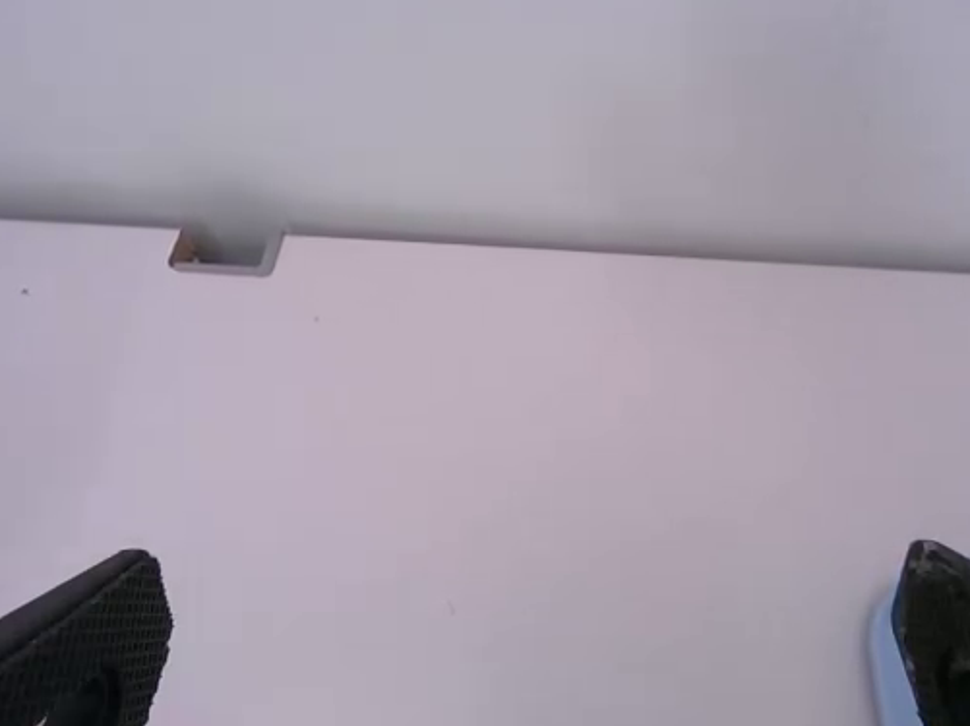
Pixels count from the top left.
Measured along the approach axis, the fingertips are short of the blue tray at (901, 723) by fourteen centimetres.
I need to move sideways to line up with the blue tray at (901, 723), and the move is sixteen centimetres right.
